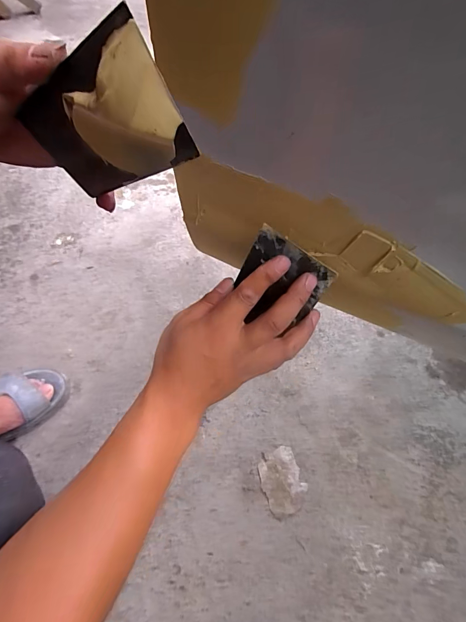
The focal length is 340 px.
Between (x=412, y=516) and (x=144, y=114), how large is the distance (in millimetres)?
662

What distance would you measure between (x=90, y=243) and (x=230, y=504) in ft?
2.179

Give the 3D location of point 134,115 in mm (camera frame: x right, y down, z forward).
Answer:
(-53, -104, 181)

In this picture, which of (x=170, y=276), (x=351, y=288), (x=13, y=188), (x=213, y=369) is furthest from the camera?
(x=13, y=188)

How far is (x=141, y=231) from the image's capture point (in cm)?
88.7

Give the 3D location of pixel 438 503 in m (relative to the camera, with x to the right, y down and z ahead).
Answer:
(0.334, 0.311, 0.568)

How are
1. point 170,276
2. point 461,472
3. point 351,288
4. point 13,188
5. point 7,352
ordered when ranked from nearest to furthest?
1. point 351,288
2. point 461,472
3. point 7,352
4. point 170,276
5. point 13,188

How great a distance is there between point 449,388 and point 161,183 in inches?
34.87

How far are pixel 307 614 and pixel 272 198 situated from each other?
0.556 metres

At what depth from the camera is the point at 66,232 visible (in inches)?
34.72

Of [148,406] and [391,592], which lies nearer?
[148,406]

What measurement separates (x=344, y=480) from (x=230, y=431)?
8.12 inches

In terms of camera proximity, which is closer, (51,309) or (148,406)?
(148,406)

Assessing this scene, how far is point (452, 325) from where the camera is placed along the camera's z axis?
11.34 inches

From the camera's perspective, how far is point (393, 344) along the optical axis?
28.45 inches

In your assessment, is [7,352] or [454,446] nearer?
[454,446]

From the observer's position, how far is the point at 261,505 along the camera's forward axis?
22.09 inches

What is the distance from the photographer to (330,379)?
680mm

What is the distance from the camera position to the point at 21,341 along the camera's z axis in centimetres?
71.1

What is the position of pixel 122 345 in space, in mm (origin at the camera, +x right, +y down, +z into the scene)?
(-227, 70, 712)

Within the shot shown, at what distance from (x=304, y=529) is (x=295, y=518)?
0.061 ft

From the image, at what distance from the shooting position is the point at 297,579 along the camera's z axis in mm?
513

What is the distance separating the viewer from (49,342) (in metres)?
0.711
